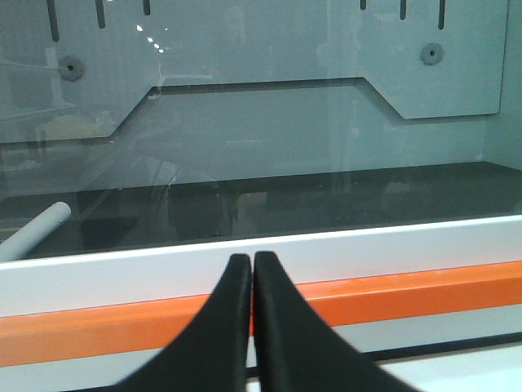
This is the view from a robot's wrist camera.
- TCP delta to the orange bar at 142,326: Left by 70 mm, down by 114 mm, forward by 108 mm
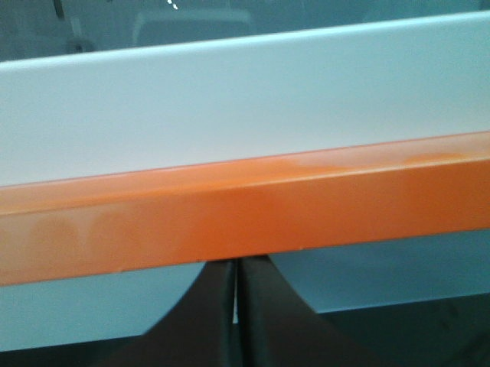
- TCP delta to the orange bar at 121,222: Left by 32 mm, up by 20 mm, back by 9 mm
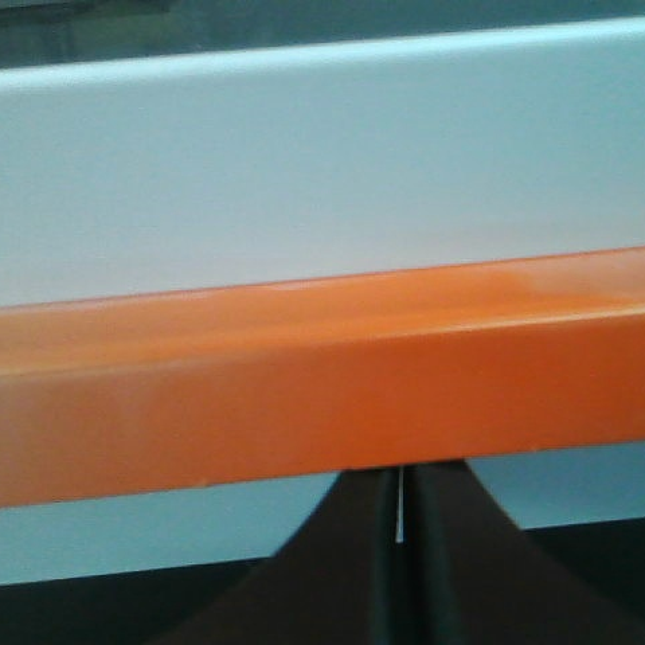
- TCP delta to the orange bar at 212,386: Left by 28 mm, up by 26 mm, back by 18 mm
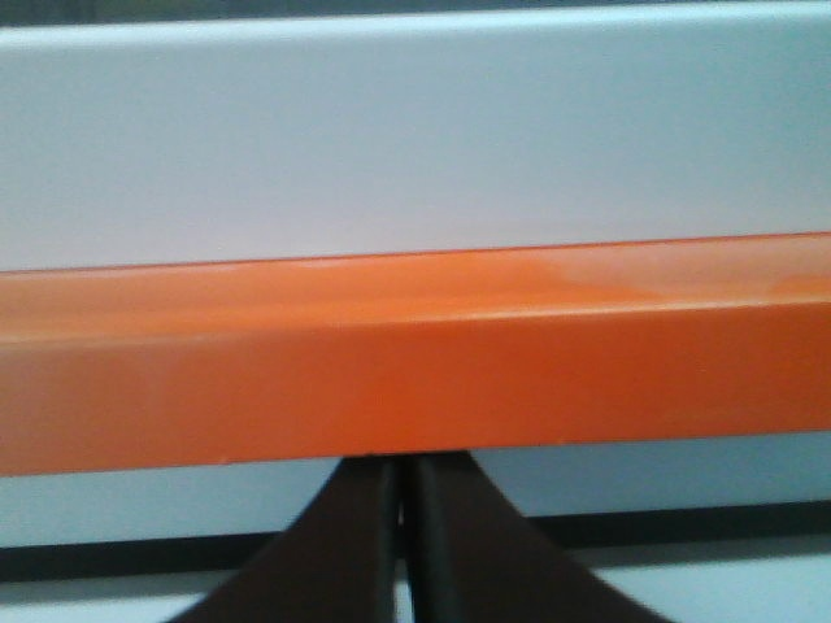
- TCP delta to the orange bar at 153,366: Left by 35 mm, up by 29 mm, back by 23 mm
